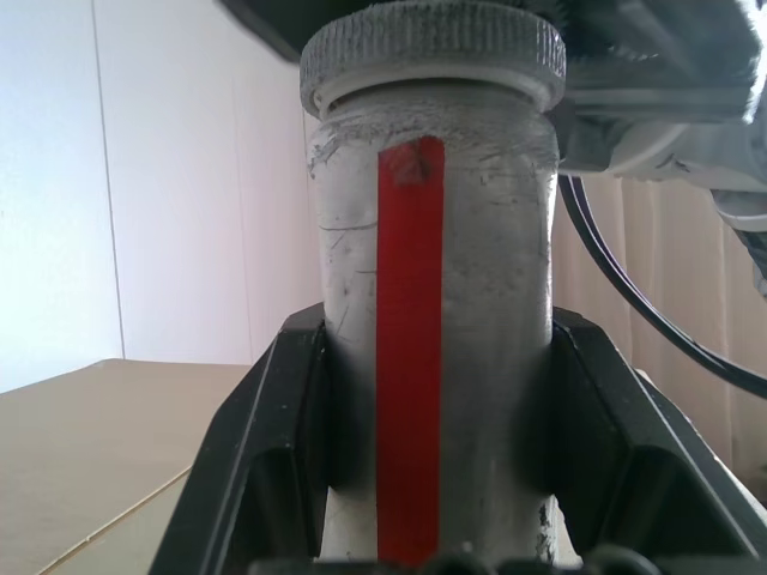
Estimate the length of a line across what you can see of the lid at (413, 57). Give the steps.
Physical span ≈ 4.0 cm
Endpoints: (301, 62), (564, 52)
Span in pixels = √((564 - 301)² + (62 - 52)²) = 263 px
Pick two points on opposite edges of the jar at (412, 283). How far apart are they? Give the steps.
Physical span ≈ 3.5 cm
Endpoints: (322, 283), (549, 283)
Span in pixels = 549 - 322 = 227 px
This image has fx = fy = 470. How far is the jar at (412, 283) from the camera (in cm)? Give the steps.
Distance = focal length × physical span / span in pixels = 470 × 3.5 / 227 = 7.2 cm
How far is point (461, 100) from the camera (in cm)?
6.3
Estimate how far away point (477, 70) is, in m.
0.063
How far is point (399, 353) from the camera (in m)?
0.067
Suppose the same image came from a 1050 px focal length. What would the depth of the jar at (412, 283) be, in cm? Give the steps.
Distance = focal length × physical span / span in pixels = 1050 × 3.5 / 227 = 16.2 cm
